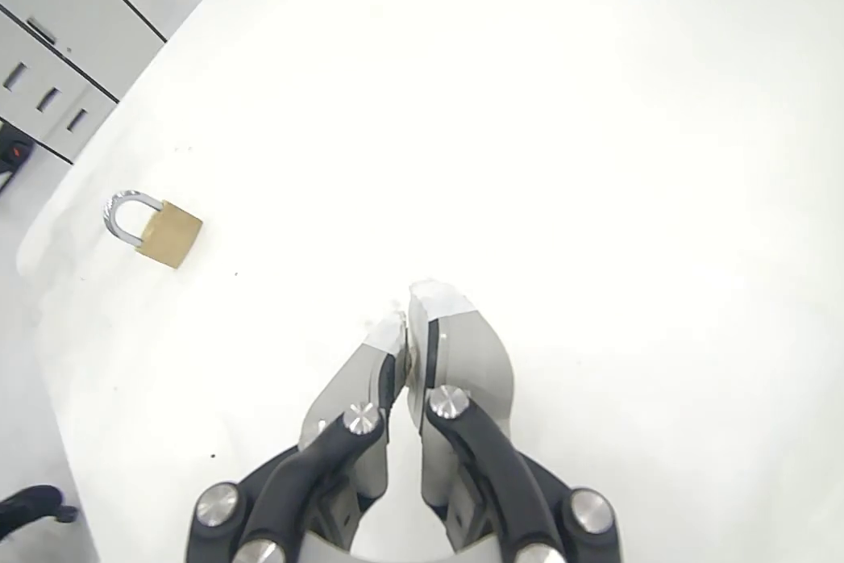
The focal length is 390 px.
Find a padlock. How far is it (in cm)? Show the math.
Pixel: (169, 234)
Endpoints: (136, 250), (161, 201)
Span in pixels = √((161 − 136)² + (250 − 201)²) = 55 px
Actual span ≈ 4.1 cm
Depth = focal length × actual span ÷ span in pixels = 390 × 4.1 ÷ 55 = 29.1 cm
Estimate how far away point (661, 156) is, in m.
0.172
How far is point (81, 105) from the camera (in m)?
1.426
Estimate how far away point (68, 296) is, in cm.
36.3
